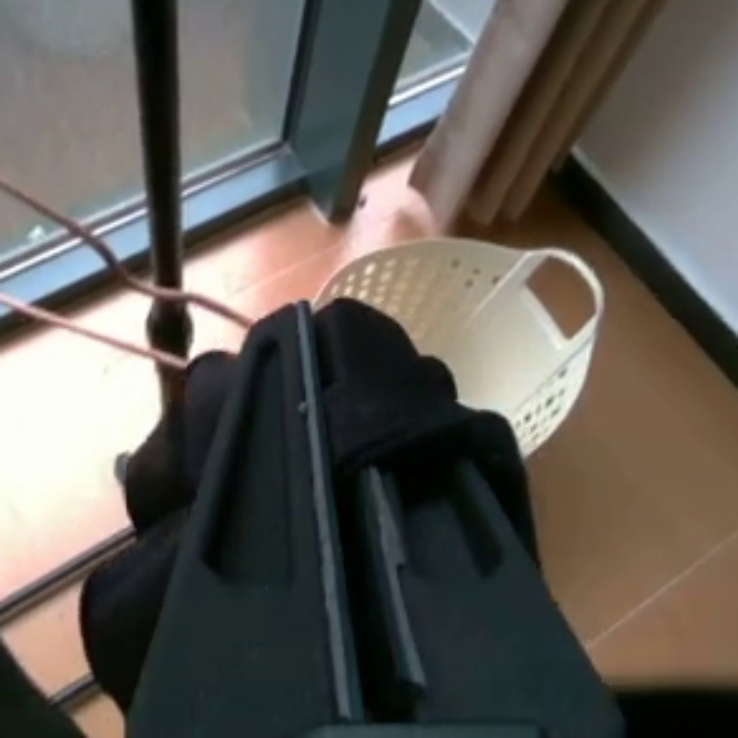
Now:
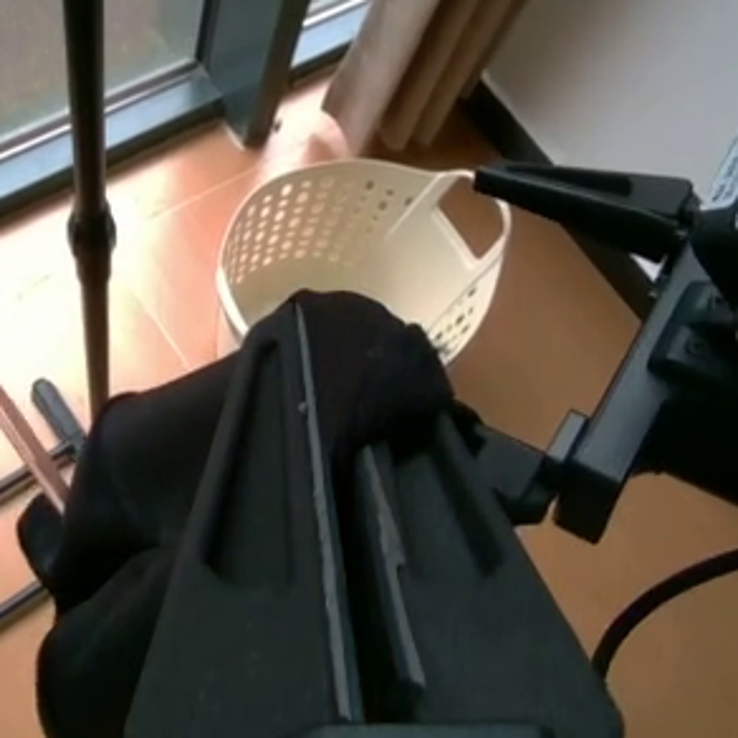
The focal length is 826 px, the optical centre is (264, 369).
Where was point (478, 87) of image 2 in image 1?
[569, 161]
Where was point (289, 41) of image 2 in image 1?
[375, 118]
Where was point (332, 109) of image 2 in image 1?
[418, 186]
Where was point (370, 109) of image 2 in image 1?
[457, 186]
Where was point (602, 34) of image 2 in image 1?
[699, 107]
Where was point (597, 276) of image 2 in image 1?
[699, 353]
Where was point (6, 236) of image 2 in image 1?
[95, 310]
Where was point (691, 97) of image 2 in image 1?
out of view
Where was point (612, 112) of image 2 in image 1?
[712, 186]
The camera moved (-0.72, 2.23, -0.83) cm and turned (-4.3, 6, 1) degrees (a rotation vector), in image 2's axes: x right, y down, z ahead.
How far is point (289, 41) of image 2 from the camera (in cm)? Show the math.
In image 1: (375, 118)
Lens distortion: small
With the camera's turn undone = (375, 118) rotated by (4.3, -6, -1) degrees = (285, 50)
Disparity in y = 50 - 41 = 9 px, too small to triangulate
Estimated depth ≈ 137.0 cm
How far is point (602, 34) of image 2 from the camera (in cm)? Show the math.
In image 1: (699, 107)
Lens distortion: small
With the camera's turn undone = (699, 107) rotated by (4.3, -6, -1) degrees = (599, 45)
Disparity in y = 45 - 34 = 11 px
Pixels from centre = 45 - 369 = -324 px
Depth = (focal length * move down - pixels from centre * move ahead) / disparity = (826 * 2.23 - (-324) * (-0.83)) / 11 = (1841.98 - 268.92) / 11 = 1573.06 / 11 = 143.0 cm
